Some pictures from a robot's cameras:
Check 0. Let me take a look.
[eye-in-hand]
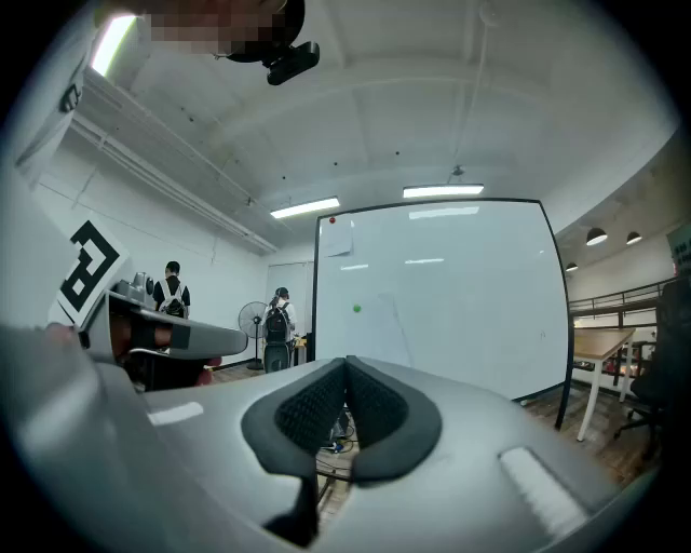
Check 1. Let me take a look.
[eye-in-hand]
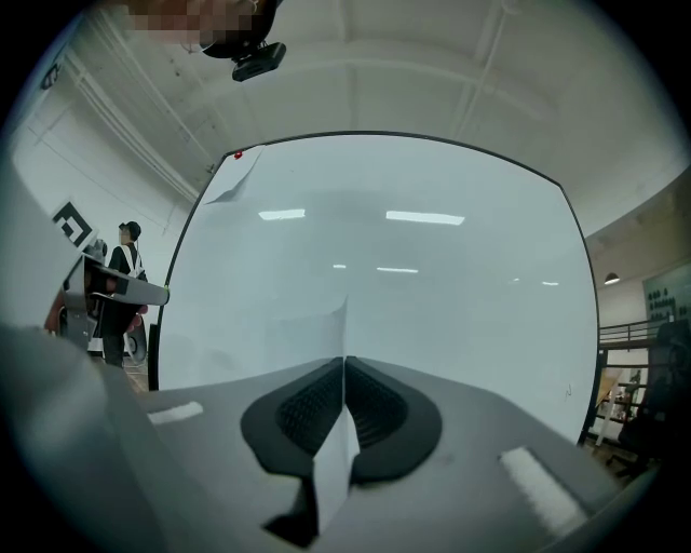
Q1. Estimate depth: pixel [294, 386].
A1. ~7cm

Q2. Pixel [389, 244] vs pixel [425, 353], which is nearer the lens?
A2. pixel [425, 353]

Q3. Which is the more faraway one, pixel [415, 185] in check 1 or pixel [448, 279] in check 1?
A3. pixel [415, 185] in check 1

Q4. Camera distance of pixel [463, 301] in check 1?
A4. ~22cm

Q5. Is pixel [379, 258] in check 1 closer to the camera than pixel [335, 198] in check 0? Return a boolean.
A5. true

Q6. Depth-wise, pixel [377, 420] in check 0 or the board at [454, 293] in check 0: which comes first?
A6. pixel [377, 420] in check 0

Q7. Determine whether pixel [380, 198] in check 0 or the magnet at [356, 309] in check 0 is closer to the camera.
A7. the magnet at [356, 309] in check 0

